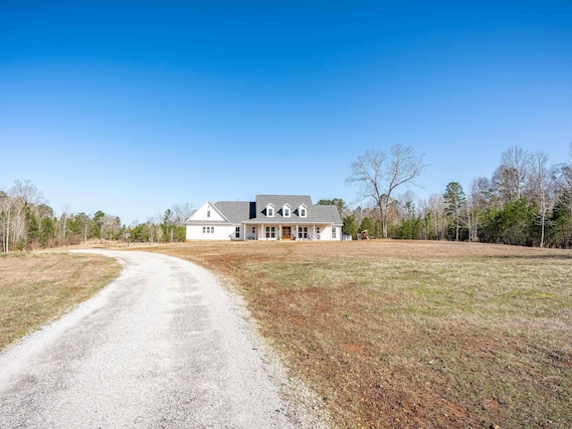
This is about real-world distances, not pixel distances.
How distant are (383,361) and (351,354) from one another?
514mm

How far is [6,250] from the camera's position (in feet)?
103

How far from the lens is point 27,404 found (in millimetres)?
3360

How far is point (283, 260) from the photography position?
18023mm

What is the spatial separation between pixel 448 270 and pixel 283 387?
11.0 metres

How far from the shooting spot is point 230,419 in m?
3.22

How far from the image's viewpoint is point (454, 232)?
49467 mm

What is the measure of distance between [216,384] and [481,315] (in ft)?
19.4

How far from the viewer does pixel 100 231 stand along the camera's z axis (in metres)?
52.6

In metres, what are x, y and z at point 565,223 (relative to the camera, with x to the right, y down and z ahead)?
(28.01, 0.94, 32.16)

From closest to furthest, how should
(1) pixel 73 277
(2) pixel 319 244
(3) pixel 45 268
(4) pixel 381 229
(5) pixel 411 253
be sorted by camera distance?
(1) pixel 73 277 < (3) pixel 45 268 < (5) pixel 411 253 < (2) pixel 319 244 < (4) pixel 381 229

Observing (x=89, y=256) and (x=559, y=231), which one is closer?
(x=89, y=256)

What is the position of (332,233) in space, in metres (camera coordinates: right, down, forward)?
(6.61, 2.81, 44.85)

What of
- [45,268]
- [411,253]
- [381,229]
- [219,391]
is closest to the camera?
[219,391]

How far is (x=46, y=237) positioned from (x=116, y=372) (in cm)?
4526

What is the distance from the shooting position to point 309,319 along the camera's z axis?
276 inches

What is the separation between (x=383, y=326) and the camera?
252 inches

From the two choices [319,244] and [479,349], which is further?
[319,244]

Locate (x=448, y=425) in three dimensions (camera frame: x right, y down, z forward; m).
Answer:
(1.68, 2.19, 3.26)

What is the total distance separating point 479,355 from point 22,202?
5703 centimetres

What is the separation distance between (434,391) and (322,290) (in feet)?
20.2

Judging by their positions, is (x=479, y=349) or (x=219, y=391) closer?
(x=219, y=391)

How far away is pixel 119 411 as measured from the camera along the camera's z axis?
10.8 ft
